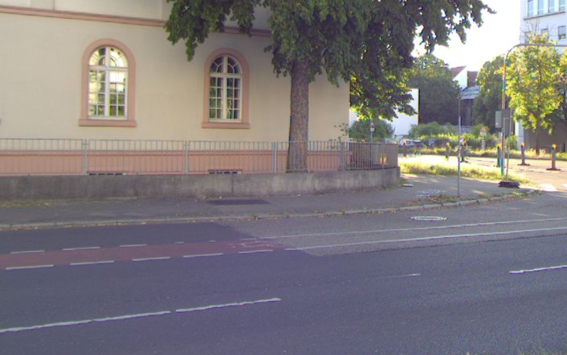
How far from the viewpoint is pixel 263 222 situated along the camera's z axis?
12603mm

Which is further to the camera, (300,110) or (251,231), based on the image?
(300,110)

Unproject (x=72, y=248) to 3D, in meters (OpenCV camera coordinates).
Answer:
(-2.85, 0.91, 9.53)

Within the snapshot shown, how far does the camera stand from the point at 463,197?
58.7ft

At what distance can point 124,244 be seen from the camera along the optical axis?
9.81 metres

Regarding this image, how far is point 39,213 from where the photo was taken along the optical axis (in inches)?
526

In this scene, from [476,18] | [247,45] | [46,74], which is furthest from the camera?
[247,45]

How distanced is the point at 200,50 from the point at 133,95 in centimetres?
244

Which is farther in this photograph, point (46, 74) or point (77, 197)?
point (46, 74)

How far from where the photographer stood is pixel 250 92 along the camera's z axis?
70.6ft

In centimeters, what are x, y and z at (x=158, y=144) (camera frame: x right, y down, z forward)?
(-373, -98, 2058)

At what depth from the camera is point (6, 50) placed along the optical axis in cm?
1895

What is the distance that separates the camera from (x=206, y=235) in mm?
10920

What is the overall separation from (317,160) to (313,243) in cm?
1300

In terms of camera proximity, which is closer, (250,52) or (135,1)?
(135,1)

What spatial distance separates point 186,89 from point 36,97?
4176 millimetres

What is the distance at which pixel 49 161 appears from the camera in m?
19.5

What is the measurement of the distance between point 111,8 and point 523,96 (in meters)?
40.4

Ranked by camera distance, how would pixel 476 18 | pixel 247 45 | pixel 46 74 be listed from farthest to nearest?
pixel 247 45 → pixel 46 74 → pixel 476 18

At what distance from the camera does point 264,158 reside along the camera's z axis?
21835 mm

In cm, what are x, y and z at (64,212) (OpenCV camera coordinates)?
(-418, 62, 1344)

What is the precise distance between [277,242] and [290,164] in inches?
376

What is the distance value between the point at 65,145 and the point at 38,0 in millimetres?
3936
